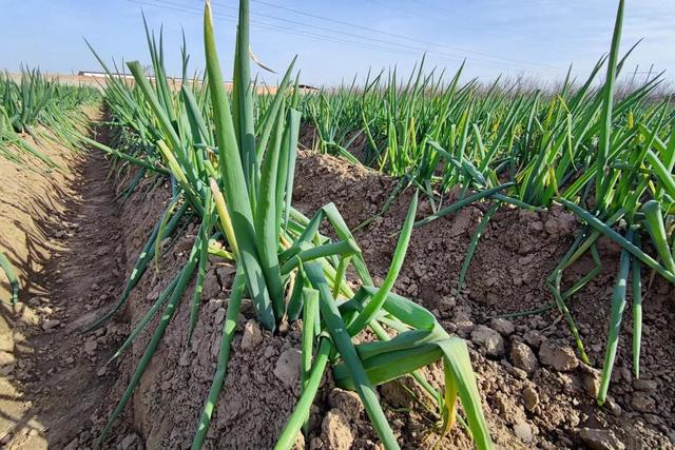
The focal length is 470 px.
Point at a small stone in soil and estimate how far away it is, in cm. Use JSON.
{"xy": [558, 356], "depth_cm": 46.5}
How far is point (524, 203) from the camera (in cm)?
60.3
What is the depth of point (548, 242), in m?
0.587
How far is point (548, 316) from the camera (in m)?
0.538
